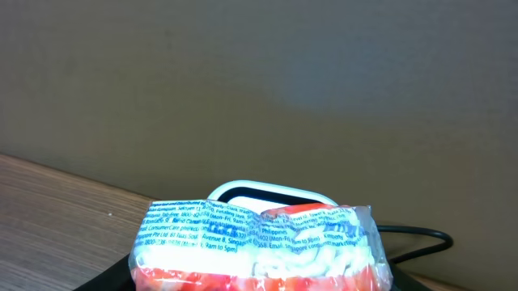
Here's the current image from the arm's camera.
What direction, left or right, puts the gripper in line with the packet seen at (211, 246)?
left
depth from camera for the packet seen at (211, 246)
6.3 cm
